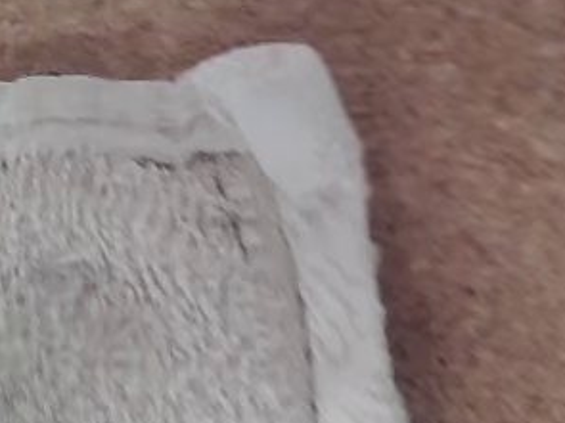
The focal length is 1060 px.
<question>Using depth, how far is the point at (54,347) from the point at (470,236)?
a. 2 inches b. 3 inches c. 4 inches</question>
<answer>a.</answer>
<question>The point at (85,349) — depth?
a. 3 inches b. 5 inches</question>
<answer>b.</answer>
<question>Along the viewing direction, how far away is the point at (495,412)?
a. 4 inches b. 9 inches</question>
<answer>a.</answer>
<question>camera to the point at (54,347) distance pls
a. 5 inches b. 2 inches</question>
<answer>a.</answer>
<question>How far into the scene is the point at (263,60), counting from the camera?
a. 4 inches b. 14 inches c. 9 inches d. 6 inches</question>
<answer>a.</answer>
<question>Estimate the camera's range to the point at (387,337).
a. 9 inches b. 17 inches c. 5 inches d. 2 inches</question>
<answer>c.</answer>
